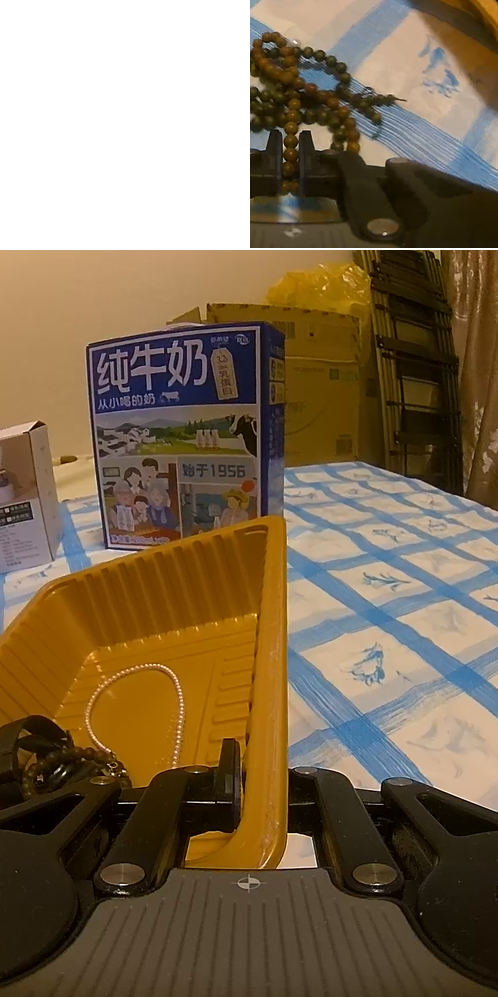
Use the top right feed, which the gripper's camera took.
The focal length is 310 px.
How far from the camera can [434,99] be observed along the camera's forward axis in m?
0.20

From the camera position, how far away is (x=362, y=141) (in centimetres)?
17.8

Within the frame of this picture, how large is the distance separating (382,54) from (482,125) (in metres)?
0.08

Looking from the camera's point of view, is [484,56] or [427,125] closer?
[427,125]

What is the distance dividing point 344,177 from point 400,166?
0.02 meters

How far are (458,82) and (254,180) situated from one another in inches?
6.01

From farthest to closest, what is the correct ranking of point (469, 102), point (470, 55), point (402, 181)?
point (470, 55), point (469, 102), point (402, 181)

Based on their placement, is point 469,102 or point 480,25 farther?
point 480,25

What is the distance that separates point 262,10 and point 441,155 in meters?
0.18

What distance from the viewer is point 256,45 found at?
192 mm

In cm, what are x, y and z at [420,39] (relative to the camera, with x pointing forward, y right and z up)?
(22.2, 3.5, 6.0)

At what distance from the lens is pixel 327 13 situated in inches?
9.14

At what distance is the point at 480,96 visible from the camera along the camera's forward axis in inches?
7.80

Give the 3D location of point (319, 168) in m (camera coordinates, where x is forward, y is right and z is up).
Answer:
(0.103, -0.018, -0.015)

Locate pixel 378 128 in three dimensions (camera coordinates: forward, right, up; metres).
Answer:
(0.183, 0.003, -0.003)

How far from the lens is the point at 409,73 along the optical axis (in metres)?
0.20

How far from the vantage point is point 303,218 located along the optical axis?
152 mm

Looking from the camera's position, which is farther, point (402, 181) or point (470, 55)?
point (470, 55)

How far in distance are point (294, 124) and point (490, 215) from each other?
125 millimetres

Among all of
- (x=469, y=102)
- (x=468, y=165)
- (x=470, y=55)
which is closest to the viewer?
(x=468, y=165)

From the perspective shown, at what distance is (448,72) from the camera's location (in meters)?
0.21

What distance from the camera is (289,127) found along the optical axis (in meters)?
0.17
